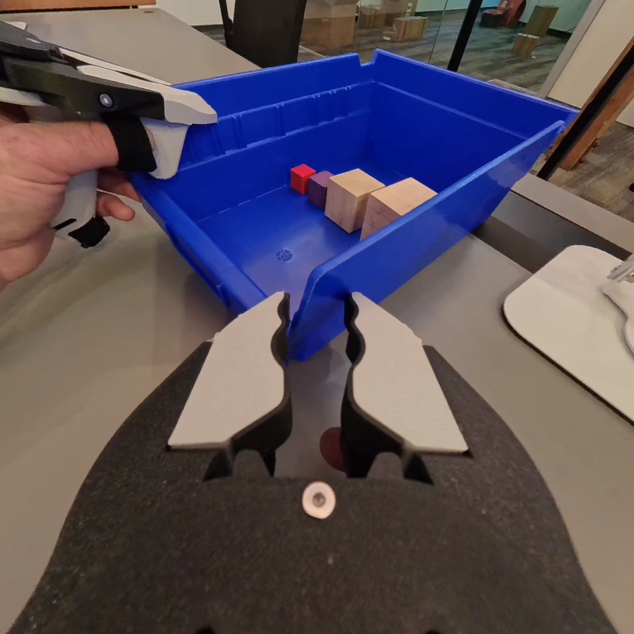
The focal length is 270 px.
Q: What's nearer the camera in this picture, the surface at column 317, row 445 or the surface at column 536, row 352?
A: surface at column 317, row 445
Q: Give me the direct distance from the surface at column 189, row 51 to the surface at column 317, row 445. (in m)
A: 1.053
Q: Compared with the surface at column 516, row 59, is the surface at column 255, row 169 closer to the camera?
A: yep
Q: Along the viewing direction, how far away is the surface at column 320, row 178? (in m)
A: 0.277
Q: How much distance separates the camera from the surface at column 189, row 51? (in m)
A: 0.734
